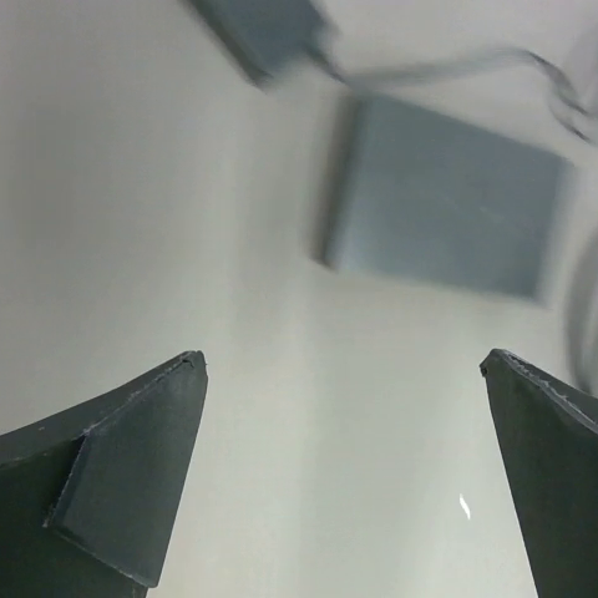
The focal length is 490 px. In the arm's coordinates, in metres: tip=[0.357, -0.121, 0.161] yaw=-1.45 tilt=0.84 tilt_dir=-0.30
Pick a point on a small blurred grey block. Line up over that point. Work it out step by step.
Small blurred grey block: pixel (263, 31)
Going straight down, the gripper lands at: (243, 305)
Gap right in the picture ~ 0.006 m
Gap up in the picture ~ 0.138 m
Picture right, in the arm's axes = (cos(yaw), sin(yaw)) = (cos(-1.45), sin(-1.45)) = (0.121, -0.993)
Picture up, in the arm's axes = (-sin(yaw), cos(yaw)) = (0.993, 0.121)
Move = gap right * picture right + gap up * picture up = 0.006 * (0.121, -0.993) + 0.138 * (0.993, 0.121) = (0.138, 0.011) m
Goal = tip + move = (0.357, -0.121) + (0.138, 0.011) = (0.495, -0.110) m
Distance to move = sqrt(0.138**2 + 0.011**2) = 0.138 m
Lined up to begin with (within 0.02 m)? 0.138 >= 0.02, so no
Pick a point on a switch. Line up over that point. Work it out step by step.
Switch: pixel (447, 199)
Going straight down, the gripper lands at: (243, 305)
Gap right in the picture ~ 0.122 m
Gap up in the picture ~ 0.061 m
Picture right, in the arm's axes = (cos(yaw), sin(yaw)) = (cos(-1.45), sin(-1.45)) = (0.121, -0.993)
Picture up, in the arm's axes = (-sin(yaw), cos(yaw)) = (0.993, 0.121)
Move = gap right * picture right + gap up * picture up = 0.122 * (0.121, -0.993) + 0.061 * (0.993, 0.121) = (0.075, -0.114) m
Goal = tip + move = (0.357, -0.121) + (0.075, -0.114) = (0.432, -0.235) m
Distance to move = sqrt(0.075**2 + (-0.114)**2) = 0.136 m
Lined up to begin with (within 0.02 m)? 0.136 >= 0.02, so no
